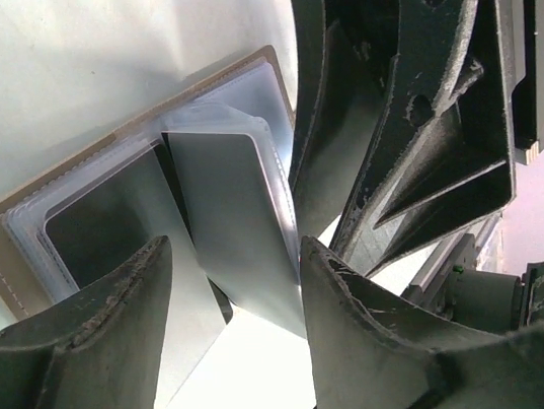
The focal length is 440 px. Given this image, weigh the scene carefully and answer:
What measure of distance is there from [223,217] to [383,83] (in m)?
0.080

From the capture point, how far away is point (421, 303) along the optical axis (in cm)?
41.2

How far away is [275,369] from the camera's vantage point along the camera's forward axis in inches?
9.48

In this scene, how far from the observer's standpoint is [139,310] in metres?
0.097

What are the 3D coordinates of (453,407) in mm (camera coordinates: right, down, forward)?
(20, 23, 51)

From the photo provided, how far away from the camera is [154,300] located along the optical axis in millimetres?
115

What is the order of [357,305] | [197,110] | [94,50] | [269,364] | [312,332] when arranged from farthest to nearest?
[269,364] → [197,110] → [94,50] → [312,332] → [357,305]

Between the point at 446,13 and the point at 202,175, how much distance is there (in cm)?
8.7

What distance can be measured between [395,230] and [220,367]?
0.341 feet

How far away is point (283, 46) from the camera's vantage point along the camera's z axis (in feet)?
0.762

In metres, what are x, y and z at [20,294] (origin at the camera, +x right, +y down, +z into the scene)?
(-0.075, 0.027, 0.124)

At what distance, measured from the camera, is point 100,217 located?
5.39 inches

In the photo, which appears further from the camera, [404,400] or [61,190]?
[61,190]

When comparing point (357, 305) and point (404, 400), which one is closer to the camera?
point (404, 400)

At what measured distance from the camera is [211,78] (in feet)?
0.617

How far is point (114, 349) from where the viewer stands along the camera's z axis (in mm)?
79

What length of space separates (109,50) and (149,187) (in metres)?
0.051

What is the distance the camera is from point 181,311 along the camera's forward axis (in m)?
0.168

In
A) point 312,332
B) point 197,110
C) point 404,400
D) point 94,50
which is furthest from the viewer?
point 197,110

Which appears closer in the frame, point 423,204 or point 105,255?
point 105,255

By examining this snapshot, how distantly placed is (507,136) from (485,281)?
1.130 feet

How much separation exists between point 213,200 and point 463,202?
9.4 cm

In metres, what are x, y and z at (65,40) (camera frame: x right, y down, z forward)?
(-0.068, -0.054, 0.136)
